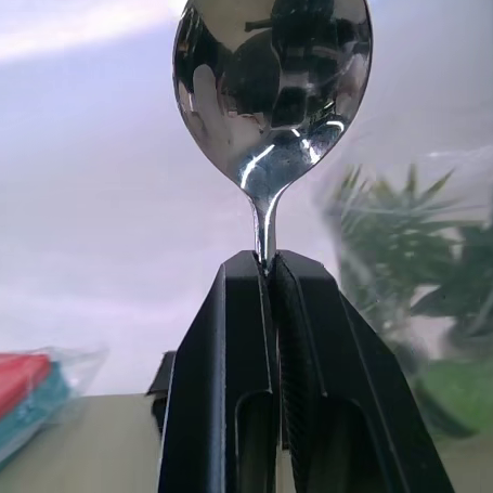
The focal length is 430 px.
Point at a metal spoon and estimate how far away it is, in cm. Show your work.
Pixel: (273, 46)
Edge pixels: (185, 121), (351, 121)
Span in pixels = 351 - 185 = 166 px
Real span ≈ 4.0 cm
Depth = focal length · real span / span in pixels = 430 · 4.0 / 166 = 10.4 cm
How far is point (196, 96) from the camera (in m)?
0.104
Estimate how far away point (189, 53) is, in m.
0.100
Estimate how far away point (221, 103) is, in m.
0.103
